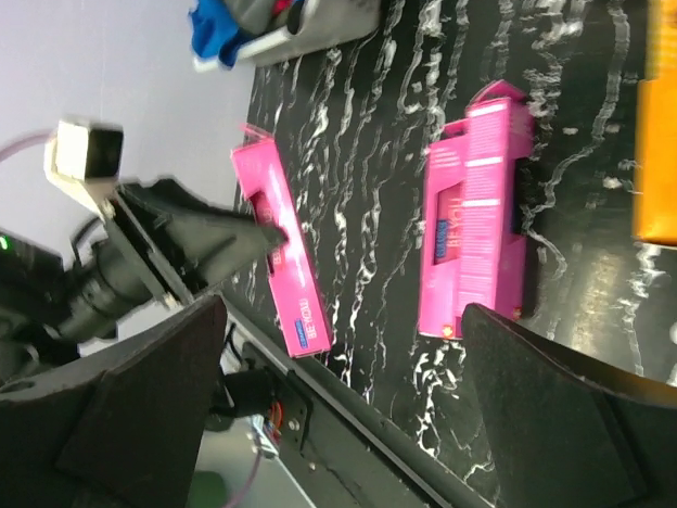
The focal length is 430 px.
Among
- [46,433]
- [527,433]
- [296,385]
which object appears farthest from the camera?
[296,385]

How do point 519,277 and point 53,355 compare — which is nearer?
point 519,277

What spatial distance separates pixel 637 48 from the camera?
26.4 centimetres

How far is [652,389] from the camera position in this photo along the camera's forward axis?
7.3cm

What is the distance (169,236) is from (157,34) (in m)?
0.523

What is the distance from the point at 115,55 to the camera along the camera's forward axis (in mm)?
652

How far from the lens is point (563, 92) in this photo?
0.986ft

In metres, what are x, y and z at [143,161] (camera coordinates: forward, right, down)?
(0.716, -0.327, -0.156)

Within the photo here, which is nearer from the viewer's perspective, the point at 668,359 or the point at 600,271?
the point at 668,359

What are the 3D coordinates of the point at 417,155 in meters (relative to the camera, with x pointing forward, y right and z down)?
(0.411, 0.076, -0.095)

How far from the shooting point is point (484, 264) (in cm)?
30.2

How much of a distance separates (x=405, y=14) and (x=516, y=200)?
9.53 inches

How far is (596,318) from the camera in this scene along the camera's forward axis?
0.901ft

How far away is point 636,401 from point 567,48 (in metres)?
0.314

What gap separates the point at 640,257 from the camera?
256 mm

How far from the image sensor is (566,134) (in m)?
0.297

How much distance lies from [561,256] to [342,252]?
0.254 m

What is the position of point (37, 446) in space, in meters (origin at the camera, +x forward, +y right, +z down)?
(0.061, -0.044, 0.028)

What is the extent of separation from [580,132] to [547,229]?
0.069m

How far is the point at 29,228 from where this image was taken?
0.653 metres

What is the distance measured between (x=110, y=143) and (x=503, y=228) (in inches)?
11.58

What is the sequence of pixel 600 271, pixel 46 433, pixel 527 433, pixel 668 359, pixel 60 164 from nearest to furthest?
1. pixel 46 433
2. pixel 527 433
3. pixel 668 359
4. pixel 600 271
5. pixel 60 164

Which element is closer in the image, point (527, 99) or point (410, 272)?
point (527, 99)
